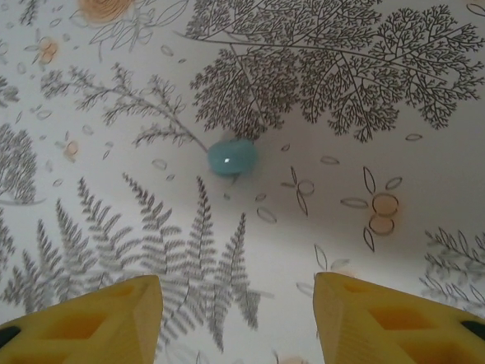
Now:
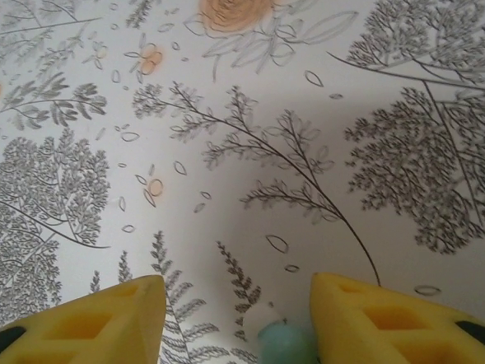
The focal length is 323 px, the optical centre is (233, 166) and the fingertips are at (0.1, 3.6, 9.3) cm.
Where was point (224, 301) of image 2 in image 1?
[133, 210]
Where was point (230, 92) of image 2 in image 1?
[113, 68]
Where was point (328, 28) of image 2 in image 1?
[172, 13]
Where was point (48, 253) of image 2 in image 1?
out of view
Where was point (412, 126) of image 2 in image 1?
[226, 73]
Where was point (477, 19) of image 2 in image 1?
[253, 0]
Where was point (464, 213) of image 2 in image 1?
[256, 120]
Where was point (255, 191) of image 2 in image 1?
[141, 134]
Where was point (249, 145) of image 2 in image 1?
[132, 104]
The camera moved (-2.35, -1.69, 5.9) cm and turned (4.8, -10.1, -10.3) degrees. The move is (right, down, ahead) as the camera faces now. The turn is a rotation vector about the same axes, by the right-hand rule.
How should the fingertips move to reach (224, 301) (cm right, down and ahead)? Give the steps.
In image 1: (133, 210)
Lens distortion: small
Without the rotation = (133, 210) rotated by (-4.8, 10.1, 10.3) degrees = (183, 222)
Shift in y = 222 - 301 = -79 px
Pixels from centre = 222 - 166 = 56 px
Depth = (focal length * move down - pixels from centre * move ahead) / shift = (323 * (-1.69) - 56 * 5.9) / (-79) = (-545.87 - 330.4) / (-79) = -876.27 / (-79) = 11.1 cm
Right of the camera = (x - centre x) * depth / focal length = (224 - 233) * 11.1 / 323 = -0.3 cm
Down from the camera = (y - centre y) * depth / focal length = (301 - 166) * 11.1 / 323 = 4.6 cm
Offset = (right, down, depth) - fingertips = (-0.3, 4.6, 11.1) - (0.1, 3.6, 9.3) = (-0.4, 1.0, 1.8) cm
If I closed now, would that point be between the fingertips? maybe
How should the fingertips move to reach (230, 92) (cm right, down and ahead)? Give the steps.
In image 1: (113, 68)
Lens distortion: small
Without the rotation = (113, 68) rotated by (-4.8, 10.1, 10.3) degrees = (192, 87)
Shift in x = 192 - 230 = -38 px
Pixels from centre = 192 - 233 = -41 px
Depth = (focal length * move right - pixels from centre * move ahead) / shift = (323 * (-2.35) - (-41) * 5.9) / (-38) = (-759.05 - (-241.9)) / (-38) = -517.15 / (-38) = 13.6 cm
Right of the camera = (x - centre x) * depth / focal length = (230 - 233) * 13.6 / 323 = -0.1 cm
Down from the camera = (y - centre y) * depth / focal length = (92 - 166) * 13.6 / 323 = -3.1 cm
Offset = (right, down, depth) - fingertips = (-0.1, -3.1, 13.6) - (0.1, 3.6, 9.3) = (-0.2, -6.7, 4.3) cm
If I closed now, would that point be between the fingertips? no
